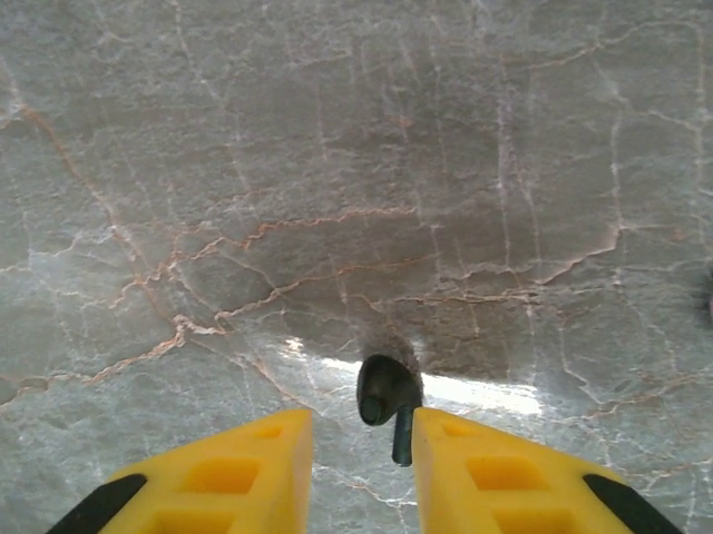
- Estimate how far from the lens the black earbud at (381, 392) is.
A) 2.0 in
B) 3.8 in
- B
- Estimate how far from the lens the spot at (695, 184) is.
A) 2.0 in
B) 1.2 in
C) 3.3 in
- C
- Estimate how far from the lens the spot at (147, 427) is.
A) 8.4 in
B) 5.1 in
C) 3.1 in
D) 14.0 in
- B
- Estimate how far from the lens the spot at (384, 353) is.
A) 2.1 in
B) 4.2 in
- B
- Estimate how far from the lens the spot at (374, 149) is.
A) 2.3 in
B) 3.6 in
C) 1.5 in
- B
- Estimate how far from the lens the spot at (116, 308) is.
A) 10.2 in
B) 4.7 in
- B
